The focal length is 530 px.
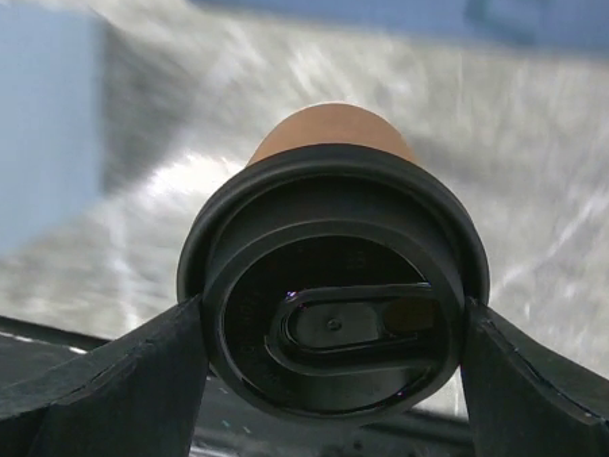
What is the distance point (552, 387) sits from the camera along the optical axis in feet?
0.267

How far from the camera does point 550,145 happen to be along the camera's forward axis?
0.307 metres

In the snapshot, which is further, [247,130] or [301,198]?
[247,130]

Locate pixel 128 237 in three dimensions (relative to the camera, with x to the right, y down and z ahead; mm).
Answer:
(-113, 6, 355)

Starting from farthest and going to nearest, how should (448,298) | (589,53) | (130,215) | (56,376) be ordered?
1. (130,215)
2. (589,53)
3. (448,298)
4. (56,376)

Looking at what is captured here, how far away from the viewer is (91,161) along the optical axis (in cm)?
33.7

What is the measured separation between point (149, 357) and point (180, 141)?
24.2 cm

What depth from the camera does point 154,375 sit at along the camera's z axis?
11.1cm

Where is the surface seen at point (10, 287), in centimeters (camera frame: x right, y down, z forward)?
(-19.9, 4.0, 37.6)

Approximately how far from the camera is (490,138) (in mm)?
310

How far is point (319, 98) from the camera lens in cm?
31.5

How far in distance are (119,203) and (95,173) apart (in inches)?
0.90

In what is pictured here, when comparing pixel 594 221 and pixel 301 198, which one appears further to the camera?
pixel 594 221

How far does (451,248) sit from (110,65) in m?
0.260

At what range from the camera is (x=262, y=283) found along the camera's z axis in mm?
136

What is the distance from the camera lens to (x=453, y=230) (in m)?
0.138

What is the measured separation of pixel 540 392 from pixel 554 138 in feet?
0.866
